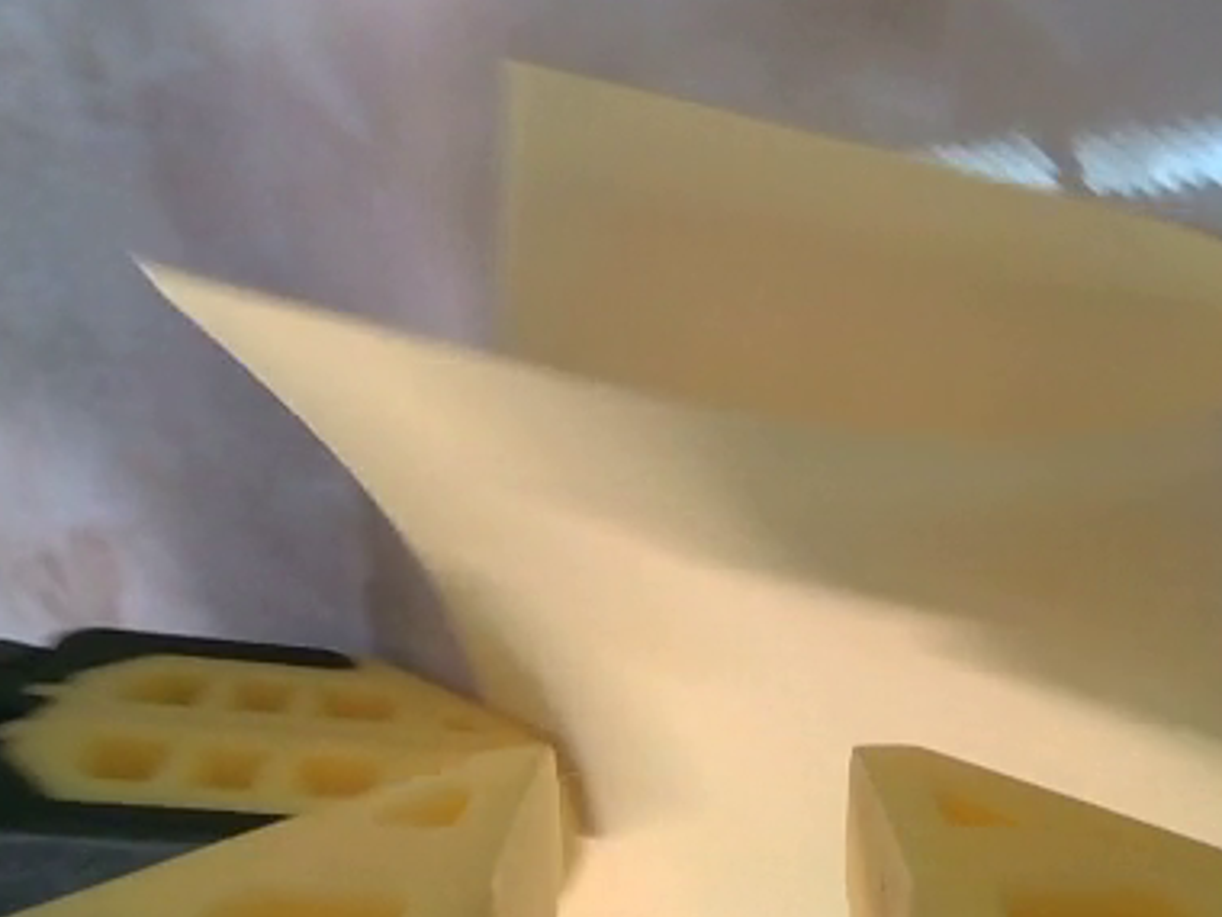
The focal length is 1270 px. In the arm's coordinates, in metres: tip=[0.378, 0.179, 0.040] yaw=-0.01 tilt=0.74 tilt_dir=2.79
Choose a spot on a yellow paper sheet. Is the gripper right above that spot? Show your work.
Yellow paper sheet: pixel (850, 442)
Where the gripper would land: (913, 661)
Offset right in the image ≈ -0.007 m
Offset up in the image ≈ 0.019 m
Image right, in the arm's axes = (cos(yaw), sin(yaw)) = (cos(-0.01), sin(-0.01)) = (1.000, -0.010)
Image up, in the arm's axes = (-sin(yaw), cos(yaw)) = (0.010, 1.000)
Move = offset right * image right + offset up * image up = -0.007 * (1.000, -0.010) + 0.019 * (0.010, 1.000) = (-0.007, 0.019) m
Target = tip + move = (0.378, 0.179) + (-0.007, 0.019) = (0.371, 0.198) m
Length of the move = sqrt((-0.007)^2 + 0.019^2) = 0.02025 m
Lined up (within 0.02 m)? 0.02025 >= 0.02, so no
